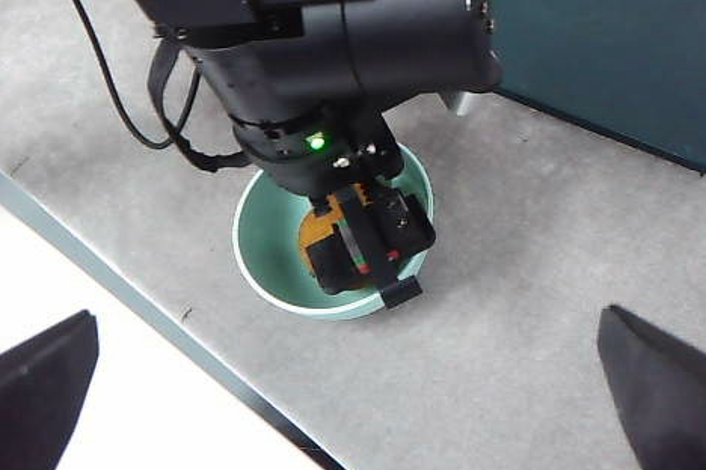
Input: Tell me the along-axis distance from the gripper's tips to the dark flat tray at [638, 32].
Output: Looking down the gripper's axis, the fingertips are behind the dark flat tray at [638, 32] by 35.7 centimetres.
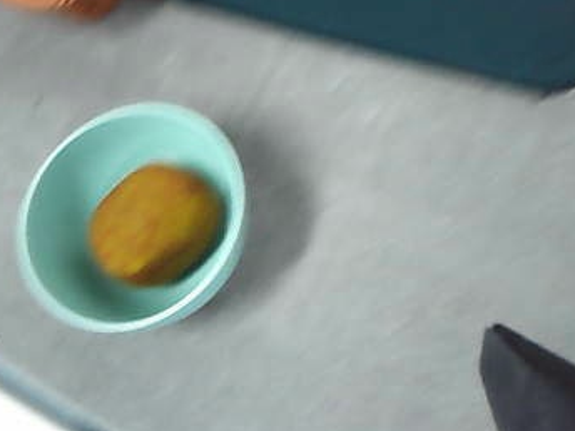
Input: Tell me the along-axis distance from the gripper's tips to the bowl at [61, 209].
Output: Looking down the gripper's axis, the fingertips are behind the bowl at [61, 209] by 28.2 centimetres.
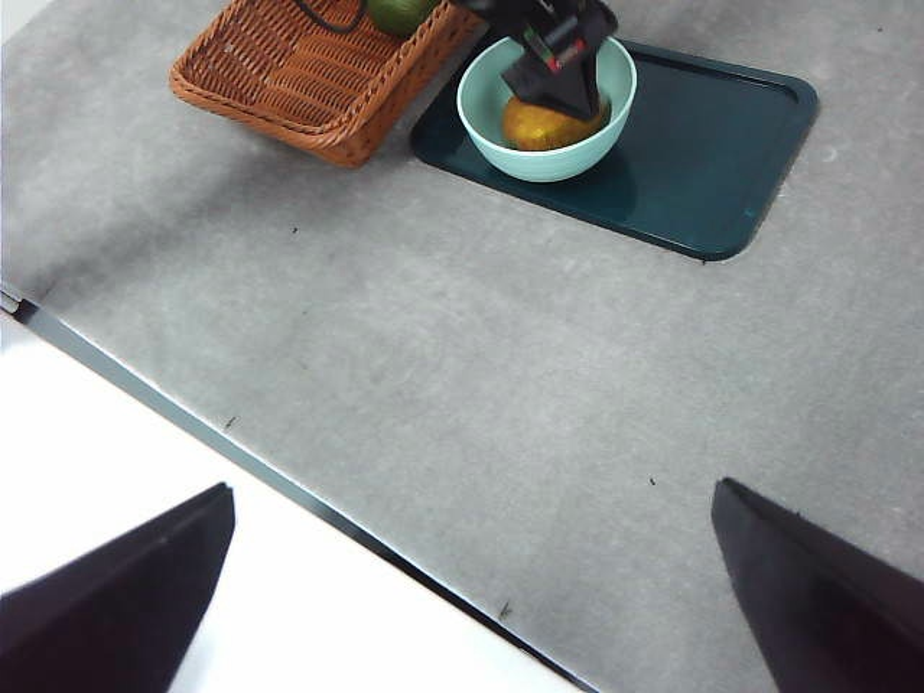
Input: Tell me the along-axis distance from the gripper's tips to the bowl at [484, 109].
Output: Looking down the gripper's axis, the fingertips are behind the bowl at [484, 109] by 38.9 centimetres.
